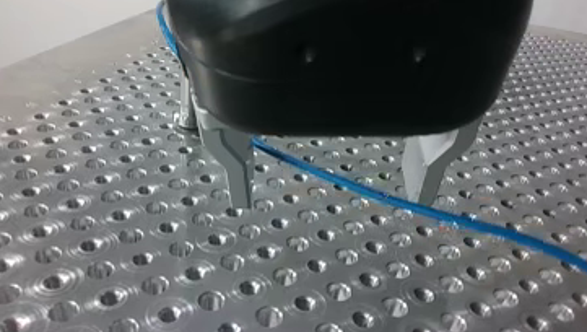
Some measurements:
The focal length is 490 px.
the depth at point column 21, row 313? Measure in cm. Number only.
15.0
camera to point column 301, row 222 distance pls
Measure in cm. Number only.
20.8
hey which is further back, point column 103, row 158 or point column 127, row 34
point column 127, row 34
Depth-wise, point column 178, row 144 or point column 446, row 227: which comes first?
point column 446, row 227
